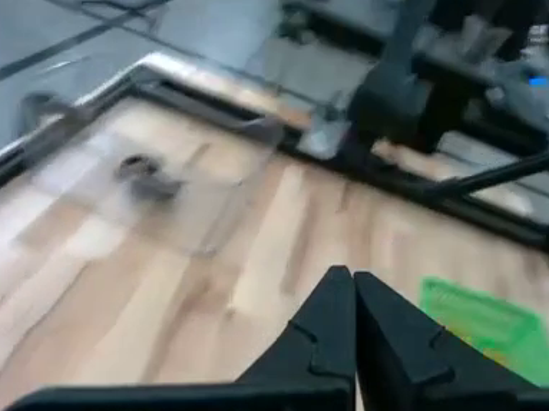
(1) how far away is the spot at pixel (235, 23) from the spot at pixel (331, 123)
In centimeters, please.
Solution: 304.8 cm
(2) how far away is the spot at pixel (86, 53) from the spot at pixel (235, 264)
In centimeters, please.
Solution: 251.3 cm
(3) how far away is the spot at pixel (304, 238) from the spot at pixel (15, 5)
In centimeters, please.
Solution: 304.1 cm
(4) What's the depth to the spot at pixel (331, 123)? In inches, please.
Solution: 31.7 in
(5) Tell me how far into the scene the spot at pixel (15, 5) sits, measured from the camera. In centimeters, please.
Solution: 288.6 cm
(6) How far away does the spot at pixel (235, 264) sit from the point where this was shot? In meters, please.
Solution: 0.526 m
